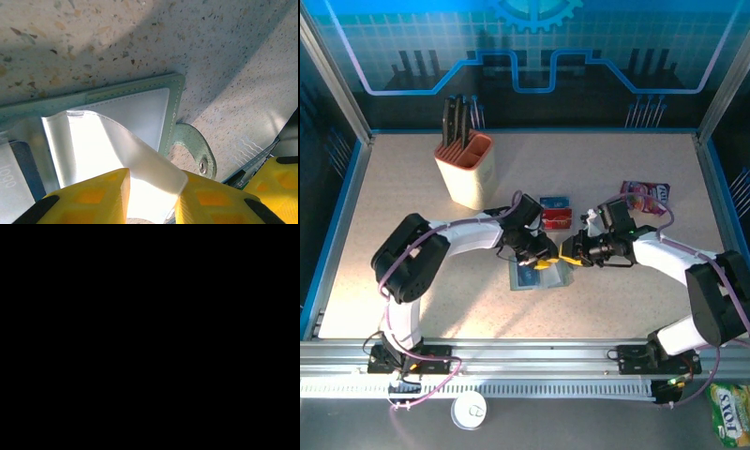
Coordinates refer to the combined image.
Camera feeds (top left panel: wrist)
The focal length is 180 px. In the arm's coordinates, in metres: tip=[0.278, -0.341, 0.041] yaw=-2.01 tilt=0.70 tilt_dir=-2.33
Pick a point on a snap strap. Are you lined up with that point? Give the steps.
Snap strap: at (195, 147)
Spot straight below the gripper: (151, 178)
Error right in the picture ≈ 0.045 m
Error up in the picture ≈ -0.016 m (as if seen from straight overhead; perspective puts the point's pixel above the landing spot)
Picture right, in the arm's axes = (cos(yaw), sin(yaw)) = (cos(-2.01), sin(-2.01)) = (-0.425, -0.905)
Picture up, in the arm's axes = (-sin(yaw), cos(yaw)) = (0.905, -0.425)
Move = error right × picture right + error up × picture up = 0.045 × (-0.425, -0.905) + (-0.016) × (0.905, -0.425) = (-0.034, -0.034) m
Goal = tip + move = (0.278, -0.341) + (-0.034, -0.034) = (0.244, -0.375) m
Length of the move = √((-0.034)² + (-0.034)²) = 0.048 m
Lined up (within 0.02 m)? 0.048 ≥ 0.02, so no
